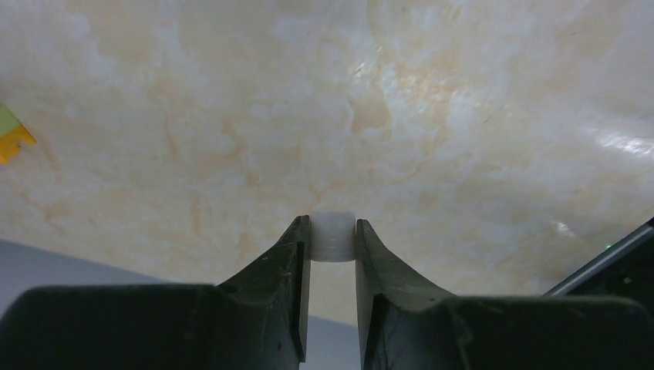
Depth to the spot at pixel x=322, y=274, please. Measure in centimetres. 38.3
Camera distance of the spot at pixel x=520, y=257, in centimetres? 31.7
Which is the closer of the two, the spot at pixel x=202, y=204 or the spot at pixel x=322, y=83? spot at pixel x=322, y=83
Report the depth value at the spot at pixel x=315, y=49. Measure in centimetres. 21.0
